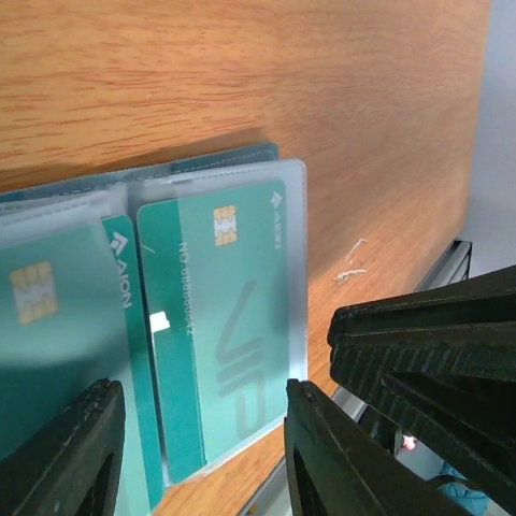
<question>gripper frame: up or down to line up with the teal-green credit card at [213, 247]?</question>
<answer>up</answer>
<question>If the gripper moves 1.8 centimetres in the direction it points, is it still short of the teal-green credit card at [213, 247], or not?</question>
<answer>yes</answer>
